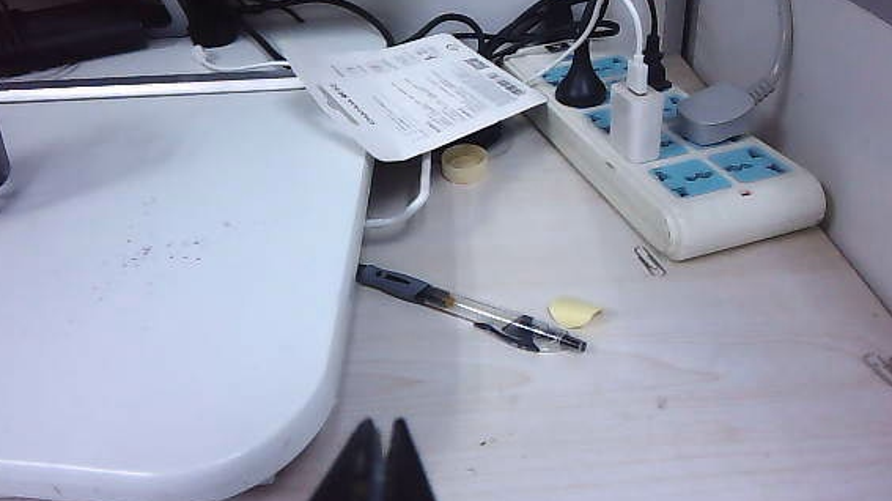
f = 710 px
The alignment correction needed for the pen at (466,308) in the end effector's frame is 1 centimeter right and 18 centimeters down.
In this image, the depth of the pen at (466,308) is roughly 38 centimeters.
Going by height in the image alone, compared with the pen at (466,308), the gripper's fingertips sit lower.
